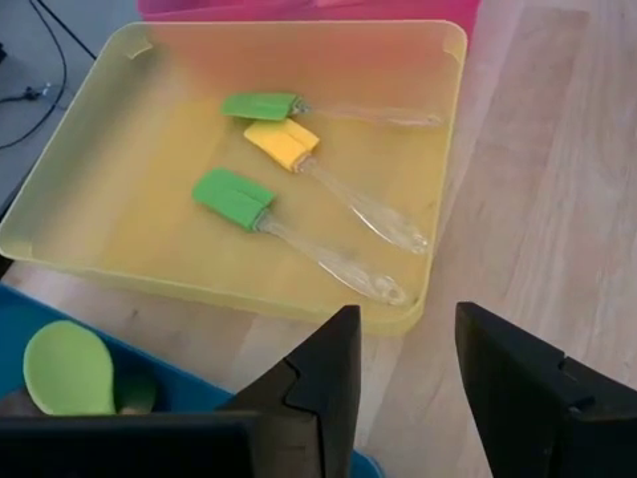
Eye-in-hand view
Input: How much do the fingers need to go left or right to get in line with the yellow bin at (136, 199)? I need it in inches.
Output: left by 7.4
Input: The yellow bin at (136, 199) — how far ahead of the fingertips along the approach axis? I need it in inches. Just the number.
Output: 8.9
